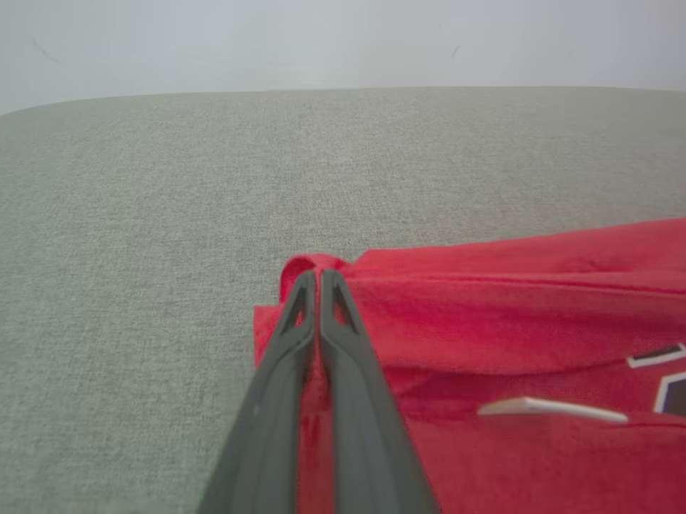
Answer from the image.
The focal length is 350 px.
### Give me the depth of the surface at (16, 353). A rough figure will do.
13 centimetres

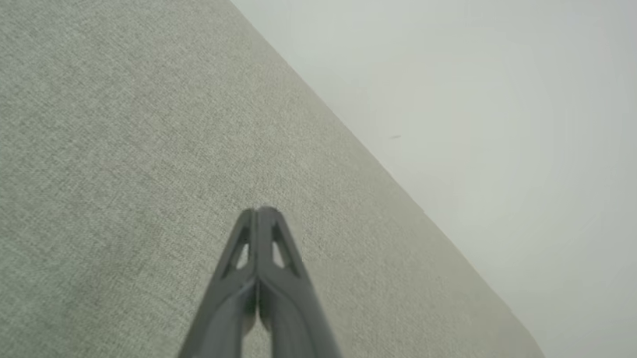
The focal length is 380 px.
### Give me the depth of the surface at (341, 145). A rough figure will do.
40 centimetres

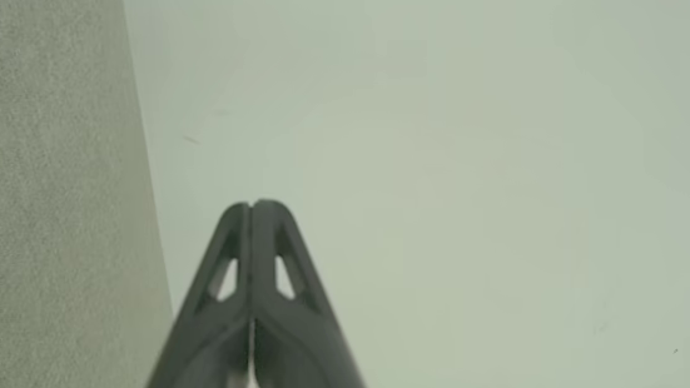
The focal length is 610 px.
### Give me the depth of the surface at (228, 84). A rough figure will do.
54 centimetres

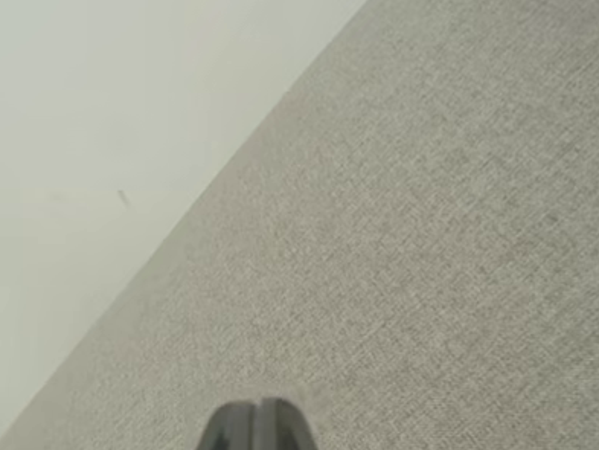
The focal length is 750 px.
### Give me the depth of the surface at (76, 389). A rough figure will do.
41 centimetres

